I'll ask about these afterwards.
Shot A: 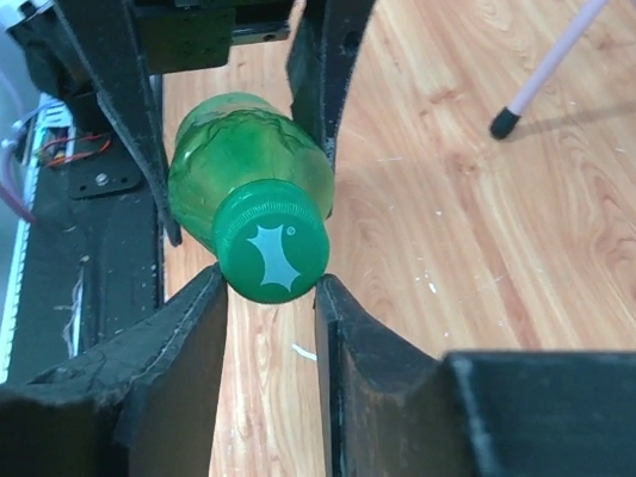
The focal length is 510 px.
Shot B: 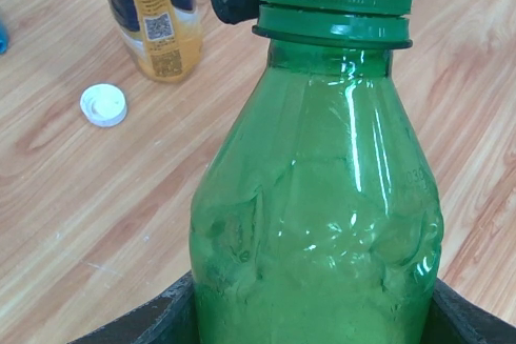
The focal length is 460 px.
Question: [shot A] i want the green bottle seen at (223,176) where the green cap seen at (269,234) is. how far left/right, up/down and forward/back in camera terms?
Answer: Right: 0.016 m, down: 0.017 m and back: 0.037 m

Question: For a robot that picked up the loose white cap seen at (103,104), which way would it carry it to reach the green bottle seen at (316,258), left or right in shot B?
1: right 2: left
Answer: 1

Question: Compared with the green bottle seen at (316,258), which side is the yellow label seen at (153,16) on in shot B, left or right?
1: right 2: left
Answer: 2

